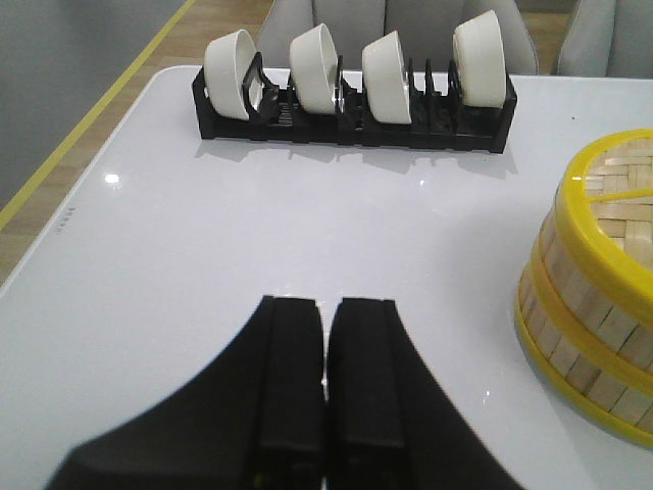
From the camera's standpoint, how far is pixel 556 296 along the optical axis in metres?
0.376

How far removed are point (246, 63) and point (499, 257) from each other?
406mm

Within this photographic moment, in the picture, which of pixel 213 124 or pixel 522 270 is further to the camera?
pixel 213 124

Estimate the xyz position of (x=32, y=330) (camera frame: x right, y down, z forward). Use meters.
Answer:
(-0.261, 0.095, 0.446)

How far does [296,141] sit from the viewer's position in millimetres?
666

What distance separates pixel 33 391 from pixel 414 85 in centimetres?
63.5

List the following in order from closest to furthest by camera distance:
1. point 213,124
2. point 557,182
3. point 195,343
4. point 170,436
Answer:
point 170,436 → point 195,343 → point 557,182 → point 213,124

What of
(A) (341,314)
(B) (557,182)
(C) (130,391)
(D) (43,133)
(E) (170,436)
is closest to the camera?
(E) (170,436)

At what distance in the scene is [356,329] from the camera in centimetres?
10.3

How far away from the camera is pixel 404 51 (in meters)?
0.937

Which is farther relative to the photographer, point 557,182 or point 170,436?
point 557,182

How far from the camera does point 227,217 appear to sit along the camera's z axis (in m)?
0.557

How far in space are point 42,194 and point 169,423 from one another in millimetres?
2011

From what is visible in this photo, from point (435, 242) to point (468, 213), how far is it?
6.5cm

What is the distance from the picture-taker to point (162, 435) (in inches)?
2.63

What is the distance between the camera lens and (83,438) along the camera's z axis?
1.230 feet

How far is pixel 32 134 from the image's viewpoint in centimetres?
187.6

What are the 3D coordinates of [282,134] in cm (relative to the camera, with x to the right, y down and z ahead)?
(-6.0, -11.7, 66.4)

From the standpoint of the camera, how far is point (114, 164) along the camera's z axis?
0.630m

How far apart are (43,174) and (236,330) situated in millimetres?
1781

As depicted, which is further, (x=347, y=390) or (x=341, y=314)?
(x=341, y=314)

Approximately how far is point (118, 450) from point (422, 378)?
5.0 centimetres

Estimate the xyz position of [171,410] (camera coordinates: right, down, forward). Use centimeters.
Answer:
(-2.2, 2.7, 7.3)
